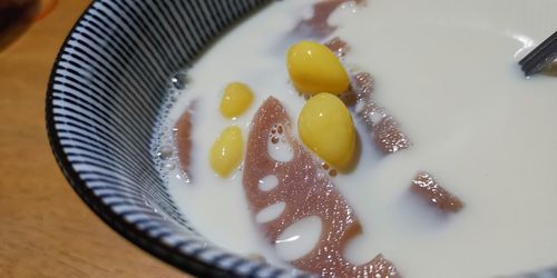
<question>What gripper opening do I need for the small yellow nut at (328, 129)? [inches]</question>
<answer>~0.5 inches</answer>
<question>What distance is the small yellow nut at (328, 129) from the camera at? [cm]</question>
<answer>~25.8 centimeters</answer>
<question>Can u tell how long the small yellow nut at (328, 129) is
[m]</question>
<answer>~0.020 meters</answer>
